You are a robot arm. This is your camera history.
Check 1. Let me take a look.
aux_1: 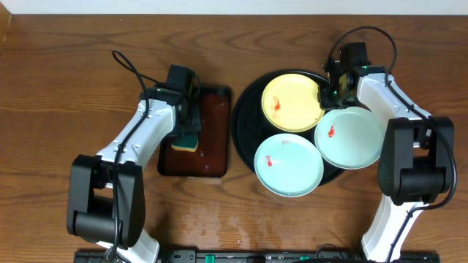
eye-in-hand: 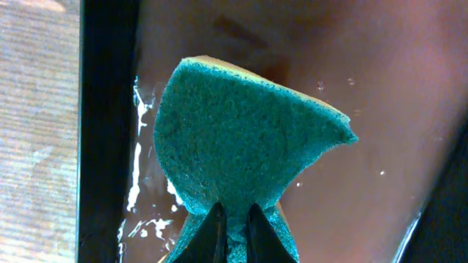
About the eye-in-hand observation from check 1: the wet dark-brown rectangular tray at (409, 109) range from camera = 12.5cm
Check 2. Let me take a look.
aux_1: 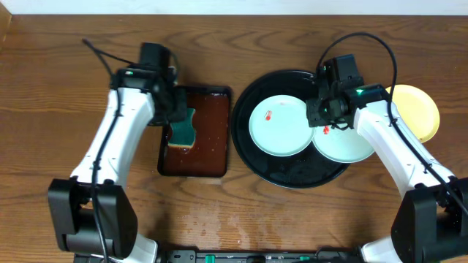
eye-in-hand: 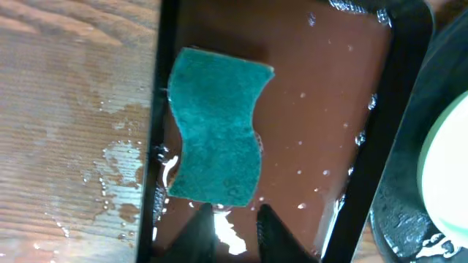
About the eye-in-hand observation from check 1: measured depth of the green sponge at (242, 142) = 8.5cm
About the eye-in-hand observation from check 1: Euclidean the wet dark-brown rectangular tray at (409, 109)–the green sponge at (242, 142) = 10.0cm
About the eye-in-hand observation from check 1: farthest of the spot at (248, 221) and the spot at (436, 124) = the spot at (436, 124)
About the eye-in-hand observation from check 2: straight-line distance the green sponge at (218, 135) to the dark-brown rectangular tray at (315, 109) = 9.0cm
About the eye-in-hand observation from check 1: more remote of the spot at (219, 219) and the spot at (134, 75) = the spot at (134, 75)
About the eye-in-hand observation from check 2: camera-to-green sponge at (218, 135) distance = 18.1cm
